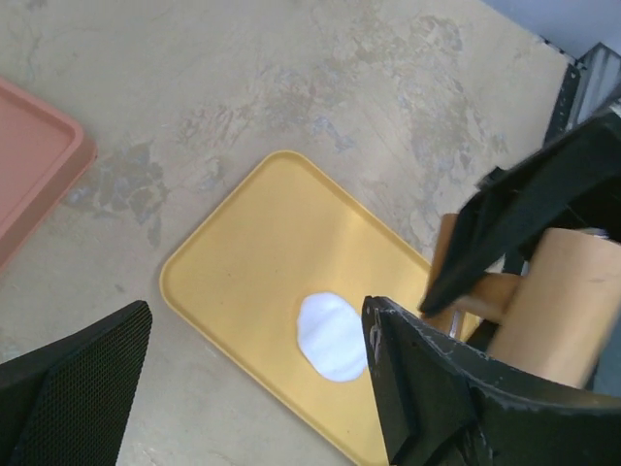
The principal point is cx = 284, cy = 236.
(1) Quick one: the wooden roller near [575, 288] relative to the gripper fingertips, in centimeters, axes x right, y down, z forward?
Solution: (10.5, -0.7, -1.1)
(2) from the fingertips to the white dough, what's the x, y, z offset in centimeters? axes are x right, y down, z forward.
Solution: (5.6, 7.3, 28.2)
